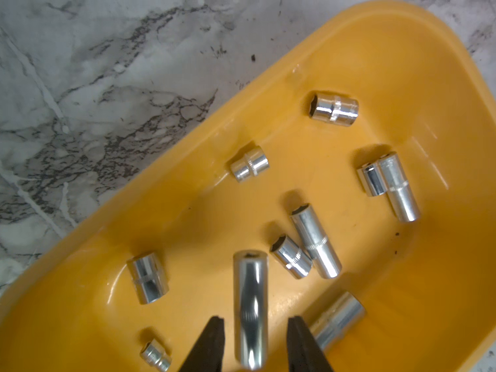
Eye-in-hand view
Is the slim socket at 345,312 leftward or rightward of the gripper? right
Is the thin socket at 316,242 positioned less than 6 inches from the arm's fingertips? yes
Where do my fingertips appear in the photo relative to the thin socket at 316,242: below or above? below
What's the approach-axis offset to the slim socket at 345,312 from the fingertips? ~1.5 inches
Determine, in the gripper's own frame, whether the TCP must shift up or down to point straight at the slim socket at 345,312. down
